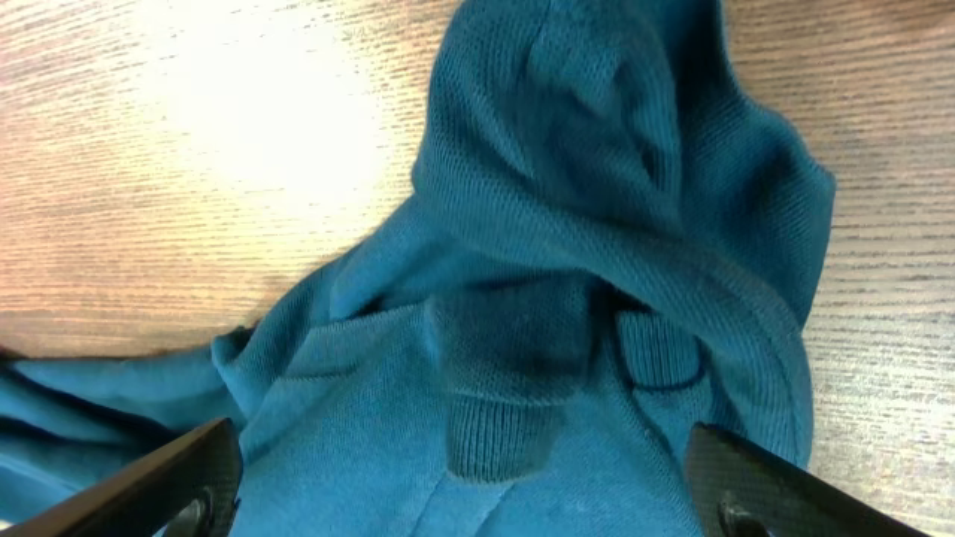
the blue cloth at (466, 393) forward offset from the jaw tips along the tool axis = 0.031 metres
